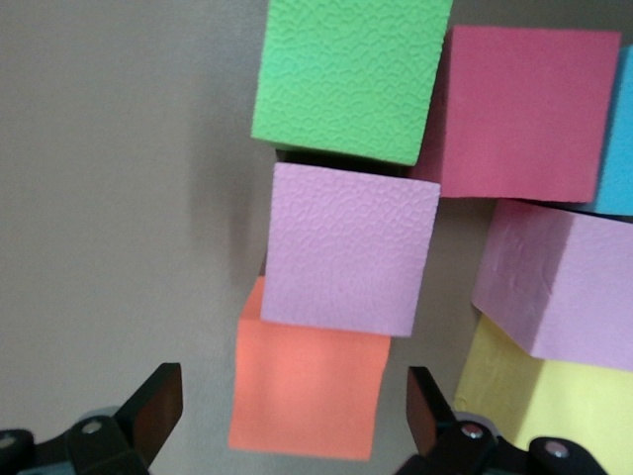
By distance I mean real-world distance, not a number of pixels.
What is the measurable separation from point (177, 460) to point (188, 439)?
0.64 inches

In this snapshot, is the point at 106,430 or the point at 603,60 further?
the point at 603,60

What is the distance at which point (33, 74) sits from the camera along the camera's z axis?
182mm

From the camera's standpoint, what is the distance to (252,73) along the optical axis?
0.185 metres

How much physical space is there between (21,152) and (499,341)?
0.844 ft

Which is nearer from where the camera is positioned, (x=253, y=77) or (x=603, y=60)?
(x=603, y=60)

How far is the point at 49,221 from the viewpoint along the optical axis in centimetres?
19.6

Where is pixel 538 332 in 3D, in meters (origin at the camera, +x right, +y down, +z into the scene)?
(0.087, 0.036, 0.152)

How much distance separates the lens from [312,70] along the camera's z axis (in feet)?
0.424

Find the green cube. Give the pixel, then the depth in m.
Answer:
(346, 73), 0.130 m

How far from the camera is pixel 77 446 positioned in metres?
0.096

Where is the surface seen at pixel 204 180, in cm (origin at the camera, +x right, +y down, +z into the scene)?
(-5.9, -3.1, 19.5)

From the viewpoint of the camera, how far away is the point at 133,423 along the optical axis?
11.4 cm

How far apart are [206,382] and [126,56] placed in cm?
17.5

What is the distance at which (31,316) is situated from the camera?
0.207 m

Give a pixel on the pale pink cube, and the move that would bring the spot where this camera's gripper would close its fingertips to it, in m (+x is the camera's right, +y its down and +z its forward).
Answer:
(346, 247), offset (0.020, -0.060, -0.024)

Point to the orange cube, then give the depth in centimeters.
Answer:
(308, 397), 15.4 centimeters

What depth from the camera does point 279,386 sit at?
153 mm

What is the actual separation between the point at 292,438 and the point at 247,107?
0.153 metres

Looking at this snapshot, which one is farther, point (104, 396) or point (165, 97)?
point (104, 396)
